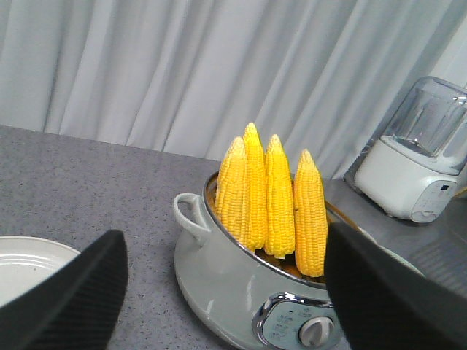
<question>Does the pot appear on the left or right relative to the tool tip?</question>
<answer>right</answer>
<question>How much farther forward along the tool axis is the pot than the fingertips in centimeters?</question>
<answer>19.3</answer>
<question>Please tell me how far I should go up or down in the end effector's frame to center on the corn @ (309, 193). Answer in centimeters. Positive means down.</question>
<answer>+16.2</answer>
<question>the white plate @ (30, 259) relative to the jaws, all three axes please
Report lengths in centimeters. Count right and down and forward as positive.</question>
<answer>[-22.0, +18.7, +24.8]</answer>
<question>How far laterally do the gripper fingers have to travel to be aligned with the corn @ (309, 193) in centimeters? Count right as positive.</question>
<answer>+12.6</answer>
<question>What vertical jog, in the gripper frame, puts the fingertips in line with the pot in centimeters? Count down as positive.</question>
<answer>+20.9</answer>
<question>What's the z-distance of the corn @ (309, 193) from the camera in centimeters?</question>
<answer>51.4</answer>
